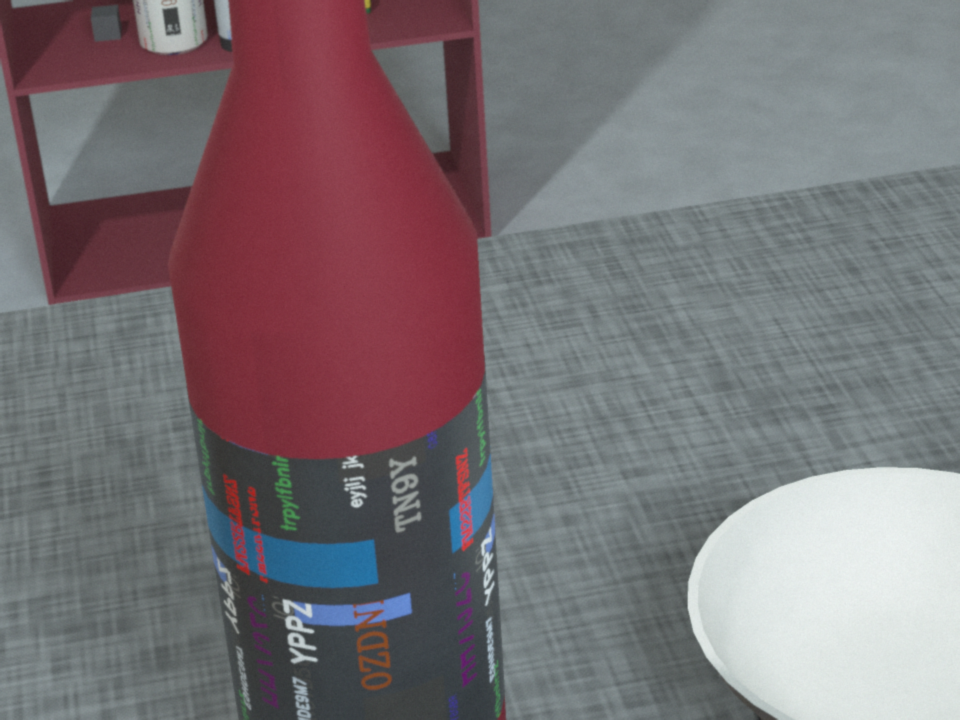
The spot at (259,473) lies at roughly 19.7 inches from the camera.
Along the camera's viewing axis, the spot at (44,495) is 29.1 inches out.
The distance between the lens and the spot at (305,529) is 19.8 inches.
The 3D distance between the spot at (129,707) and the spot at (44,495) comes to 4.8 inches.
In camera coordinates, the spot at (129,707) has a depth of 25.3 inches.
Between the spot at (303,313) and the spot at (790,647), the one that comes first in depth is the spot at (303,313).
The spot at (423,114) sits 104.5 inches from the camera.
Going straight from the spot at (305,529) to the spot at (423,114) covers 85.8 inches.
